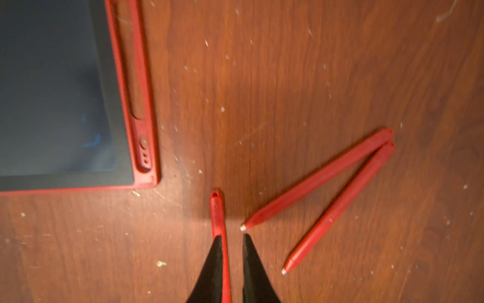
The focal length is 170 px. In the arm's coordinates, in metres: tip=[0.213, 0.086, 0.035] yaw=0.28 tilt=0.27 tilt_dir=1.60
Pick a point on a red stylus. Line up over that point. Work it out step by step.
Red stylus: pixel (218, 215)
Going straight down, the gripper lands at: (233, 218)
Error right in the image ≈ -0.011 m
Error up in the image ≈ 0.004 m
Image right, in the arm's axes = (cos(yaw), sin(yaw)) = (cos(0.28), sin(0.28)) = (0.961, 0.276)
Image up, in the arm's axes = (-sin(yaw), cos(yaw)) = (-0.276, 0.961)
Move = error right × image right + error up × image up = -0.011 × (0.961, 0.276) + 0.004 × (-0.276, 0.961) = (-0.012, 0.001) m
Target = tip + move = (0.213, 0.086) + (-0.012, 0.001) = (0.201, 0.087) m
Length of the move = √((-0.012)² + 0.001²) = 0.012 m
Lined up already (within 0.02 m)? 0.012 < 0.02, so yes
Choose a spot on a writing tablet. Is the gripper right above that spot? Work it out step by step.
Writing tablet: pixel (52, 91)
Going straight down, the gripper lands at: (233, 218)
Error right in the image ≈ -0.104 m
Error up in the image ≈ 0.079 m
Image right, in the arm's axes = (cos(yaw), sin(yaw)) = (cos(0.28), sin(0.28)) = (0.961, 0.276)
Image up, in the arm's axes = (-sin(yaw), cos(yaw)) = (-0.276, 0.961)
Move = error right × image right + error up × image up = -0.104 × (0.961, 0.276) + 0.079 × (-0.276, 0.961) = (-0.122, 0.047) m
Target = tip + move = (0.213, 0.086) + (-0.122, 0.047) = (0.091, 0.133) m
Length of the move = √((-0.122)² + 0.047²) = 0.131 m
Lined up (within 0.02 m)? 0.131 ≥ 0.02, so no
